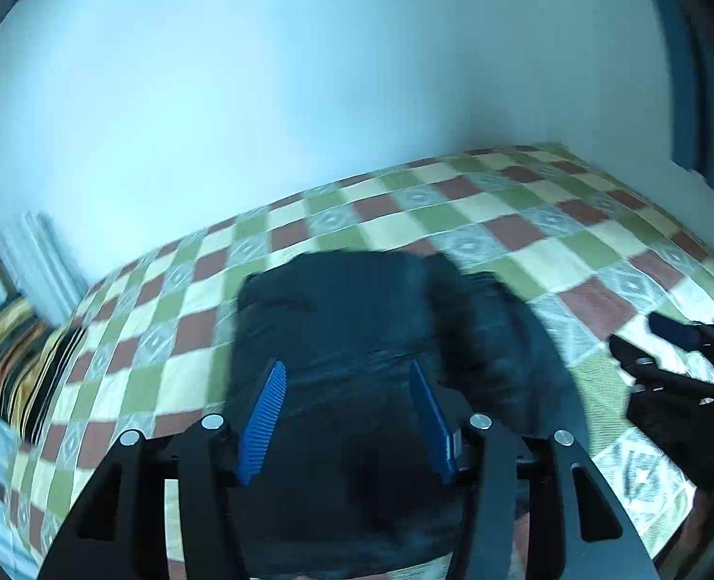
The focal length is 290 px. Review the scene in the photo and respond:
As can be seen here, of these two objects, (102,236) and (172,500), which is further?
(102,236)

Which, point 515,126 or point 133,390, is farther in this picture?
point 515,126

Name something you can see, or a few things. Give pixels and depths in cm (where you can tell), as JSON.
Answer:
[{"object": "checkered bedspread", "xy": [529, 251], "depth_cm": 42.9}, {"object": "dark puffy jacket", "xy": [376, 347]}]

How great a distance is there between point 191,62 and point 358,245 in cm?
74.0

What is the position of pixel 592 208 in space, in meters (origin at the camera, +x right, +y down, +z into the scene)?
(0.519, -0.181, 0.477)

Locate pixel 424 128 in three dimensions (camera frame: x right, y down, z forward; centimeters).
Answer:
(20.5, -48.9, 78.1)

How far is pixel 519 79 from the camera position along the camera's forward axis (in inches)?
27.43

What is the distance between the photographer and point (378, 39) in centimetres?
61.4

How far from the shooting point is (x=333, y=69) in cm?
65.3

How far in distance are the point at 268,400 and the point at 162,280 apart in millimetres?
726

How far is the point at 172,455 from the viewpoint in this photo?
5.9cm

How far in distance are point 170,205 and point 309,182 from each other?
0.46m

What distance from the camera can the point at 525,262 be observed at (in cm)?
41.2

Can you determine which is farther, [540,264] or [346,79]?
[346,79]

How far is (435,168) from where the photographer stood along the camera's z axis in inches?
29.42

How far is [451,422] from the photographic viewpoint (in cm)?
7.4

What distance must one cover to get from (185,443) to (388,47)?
0.94 meters

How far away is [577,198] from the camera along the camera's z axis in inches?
20.26
